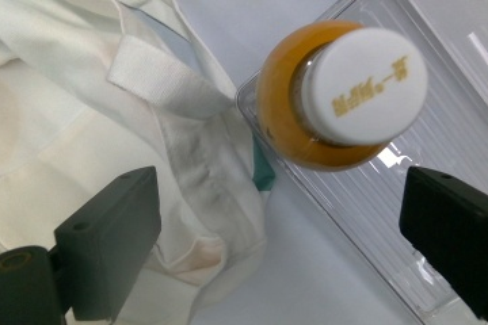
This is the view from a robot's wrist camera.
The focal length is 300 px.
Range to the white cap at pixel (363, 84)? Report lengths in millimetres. 73mm
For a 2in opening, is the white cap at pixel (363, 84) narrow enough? yes
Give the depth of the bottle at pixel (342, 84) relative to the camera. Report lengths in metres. 0.074m
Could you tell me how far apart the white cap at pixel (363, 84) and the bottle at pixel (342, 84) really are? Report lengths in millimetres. 5mm
